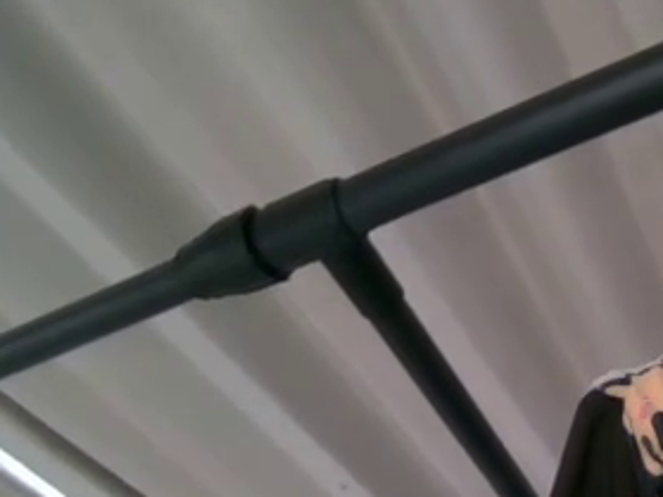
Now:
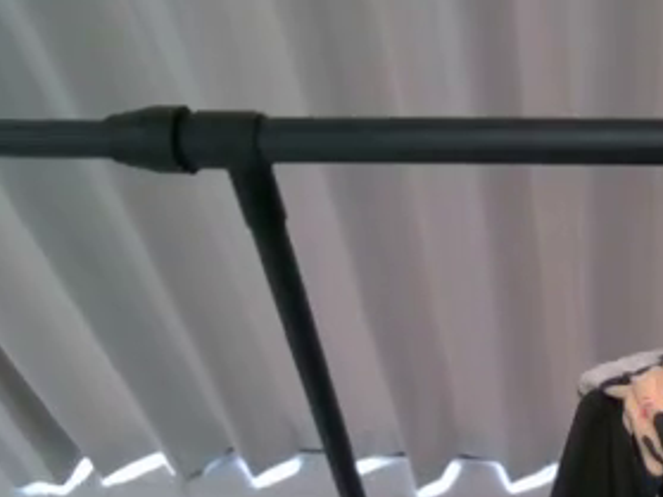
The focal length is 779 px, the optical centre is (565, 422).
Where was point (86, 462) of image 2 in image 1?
out of view
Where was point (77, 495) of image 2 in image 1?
out of view
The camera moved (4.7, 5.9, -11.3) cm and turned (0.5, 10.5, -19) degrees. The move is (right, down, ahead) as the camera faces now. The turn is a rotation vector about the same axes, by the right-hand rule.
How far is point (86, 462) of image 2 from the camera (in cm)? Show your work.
Match in image 1: out of view, so can't triangulate
Estimated depth ≈ 168.1 cm
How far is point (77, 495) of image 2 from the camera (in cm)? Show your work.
Match in image 1: out of view, so can't triangulate
Estimated depth ≈ 164.3 cm
